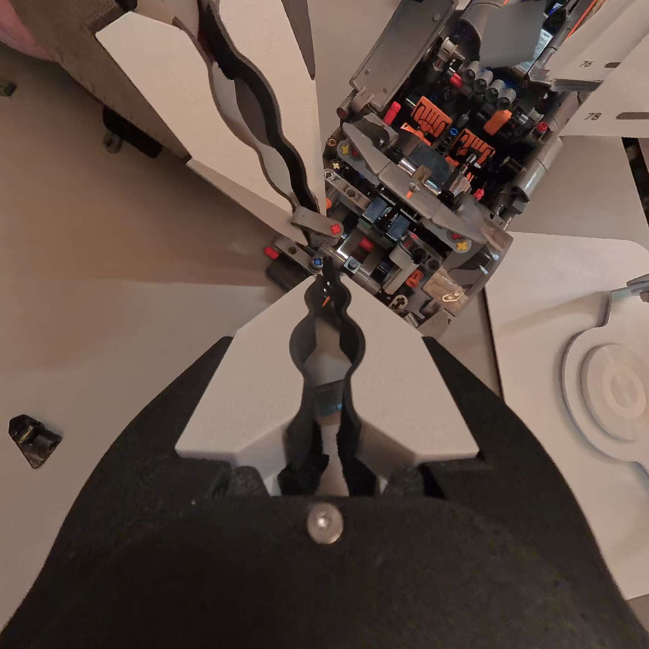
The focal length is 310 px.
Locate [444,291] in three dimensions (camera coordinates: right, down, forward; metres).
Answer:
(0.061, -0.017, 0.156)

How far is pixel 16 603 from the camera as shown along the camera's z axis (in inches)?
5.21

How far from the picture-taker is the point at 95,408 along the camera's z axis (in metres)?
0.150

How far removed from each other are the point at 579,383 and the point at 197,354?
235mm

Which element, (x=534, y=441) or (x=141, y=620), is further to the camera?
(x=534, y=441)

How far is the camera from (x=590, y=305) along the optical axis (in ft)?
0.727

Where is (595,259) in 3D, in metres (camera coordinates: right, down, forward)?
(0.206, -0.050, 0.231)

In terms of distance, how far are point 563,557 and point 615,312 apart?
0.797 feet

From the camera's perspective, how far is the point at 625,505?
197 millimetres

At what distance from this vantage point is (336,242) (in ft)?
0.524

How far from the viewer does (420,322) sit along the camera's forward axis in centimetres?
16.3

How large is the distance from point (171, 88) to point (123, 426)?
0.144 meters

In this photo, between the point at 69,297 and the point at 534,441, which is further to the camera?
the point at 69,297

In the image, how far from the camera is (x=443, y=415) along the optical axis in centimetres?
7.2

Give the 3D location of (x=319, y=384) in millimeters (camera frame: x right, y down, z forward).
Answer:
(-2, 32, 175)

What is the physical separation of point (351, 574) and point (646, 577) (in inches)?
10.33

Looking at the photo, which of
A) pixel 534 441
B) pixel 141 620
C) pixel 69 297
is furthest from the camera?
pixel 69 297

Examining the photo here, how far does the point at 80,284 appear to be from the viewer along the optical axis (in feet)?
0.516

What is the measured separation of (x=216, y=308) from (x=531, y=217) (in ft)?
0.767

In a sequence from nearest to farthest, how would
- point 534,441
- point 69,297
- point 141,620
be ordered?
point 141,620, point 534,441, point 69,297

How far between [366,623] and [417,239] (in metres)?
0.143

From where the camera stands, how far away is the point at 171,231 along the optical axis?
0.563ft
